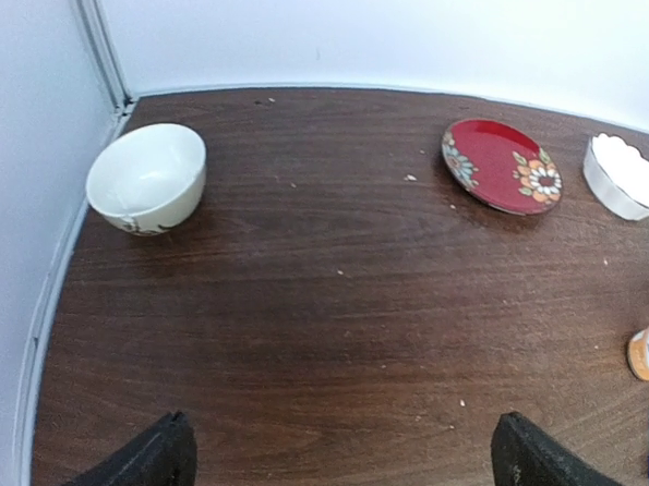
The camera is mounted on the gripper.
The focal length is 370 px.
For point x=43, y=95 and point x=638, y=223, whose distance to the camera is larger? Tell me briefly.
Answer: Point x=638, y=223 is the more distant one.
Point x=398, y=277 closer than 19 centimeters to the lens? Answer yes or no.
Answer: no
Am I right that point x=560, y=88 is closer to the camera than point x=530, y=291, or not? Answer yes or no.
Answer: no
Of point x=473, y=460 and point x=409, y=2, which has the smaller depth? Tell me briefly.
Answer: Point x=473, y=460, it seems.
